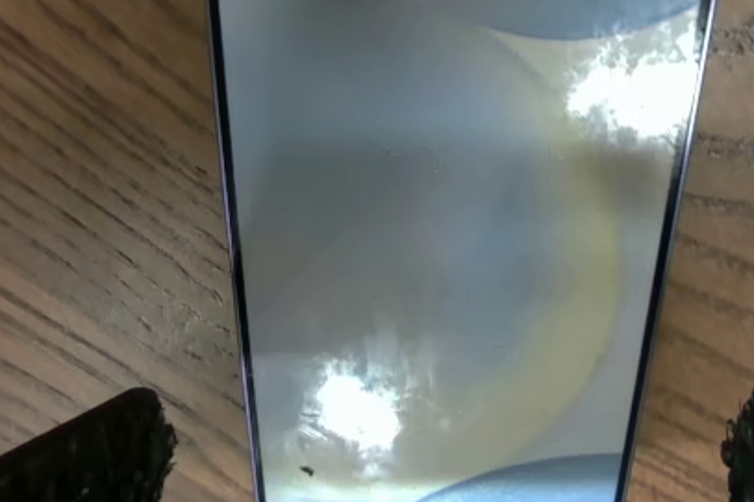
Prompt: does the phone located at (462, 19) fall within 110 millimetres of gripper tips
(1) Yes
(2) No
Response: 1

